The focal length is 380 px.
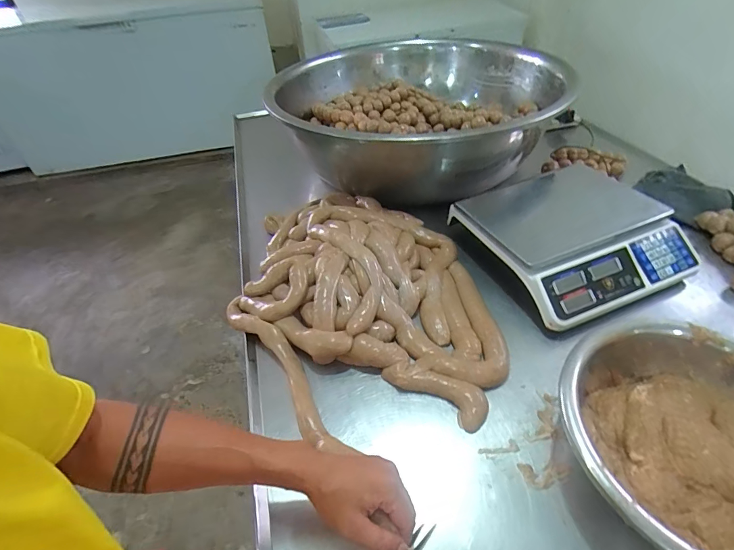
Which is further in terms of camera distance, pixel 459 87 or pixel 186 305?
pixel 186 305

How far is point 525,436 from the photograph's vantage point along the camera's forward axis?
0.522 metres

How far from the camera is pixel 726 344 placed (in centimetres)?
48.3

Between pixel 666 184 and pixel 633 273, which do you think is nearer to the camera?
pixel 633 273

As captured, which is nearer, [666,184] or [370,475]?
[370,475]

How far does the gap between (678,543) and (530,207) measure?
601mm

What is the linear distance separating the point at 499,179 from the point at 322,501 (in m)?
0.792

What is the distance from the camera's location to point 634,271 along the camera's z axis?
0.649m

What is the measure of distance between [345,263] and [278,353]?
191mm

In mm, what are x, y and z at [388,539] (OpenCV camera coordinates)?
(21, 255, 366)

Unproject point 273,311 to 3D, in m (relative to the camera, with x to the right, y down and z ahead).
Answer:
(-0.161, 0.062, 0.654)

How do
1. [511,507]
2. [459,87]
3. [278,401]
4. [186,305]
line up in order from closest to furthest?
[511,507] < [278,401] < [459,87] < [186,305]

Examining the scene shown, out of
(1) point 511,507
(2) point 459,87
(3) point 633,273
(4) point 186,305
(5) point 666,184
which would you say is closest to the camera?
(1) point 511,507

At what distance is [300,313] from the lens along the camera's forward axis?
0.662 metres

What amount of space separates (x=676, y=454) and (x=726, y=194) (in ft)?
2.141

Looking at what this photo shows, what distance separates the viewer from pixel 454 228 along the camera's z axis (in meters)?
0.862

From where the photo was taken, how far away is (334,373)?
24.11 inches

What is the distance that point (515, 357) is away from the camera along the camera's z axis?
61.2 centimetres

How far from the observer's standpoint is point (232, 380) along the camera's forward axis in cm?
150.1

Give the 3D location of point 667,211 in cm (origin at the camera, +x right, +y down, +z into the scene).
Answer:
(54.8, -11.6, 69.4)

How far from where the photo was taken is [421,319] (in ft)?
2.190

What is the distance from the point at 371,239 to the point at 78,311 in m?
1.763

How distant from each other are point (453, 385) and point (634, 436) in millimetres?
225
